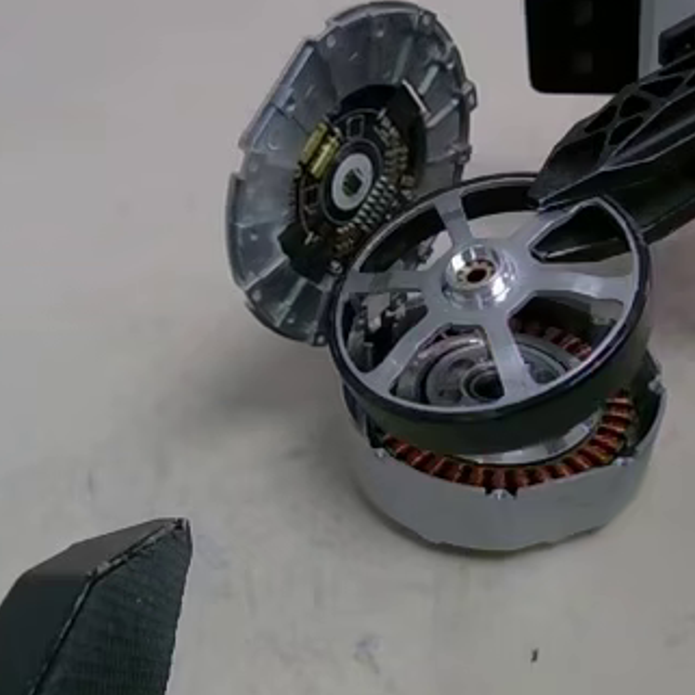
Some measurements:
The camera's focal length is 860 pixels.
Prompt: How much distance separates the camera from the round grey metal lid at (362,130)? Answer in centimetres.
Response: 20.9 centimetres.

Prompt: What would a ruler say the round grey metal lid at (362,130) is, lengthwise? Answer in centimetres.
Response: 8.0 centimetres.

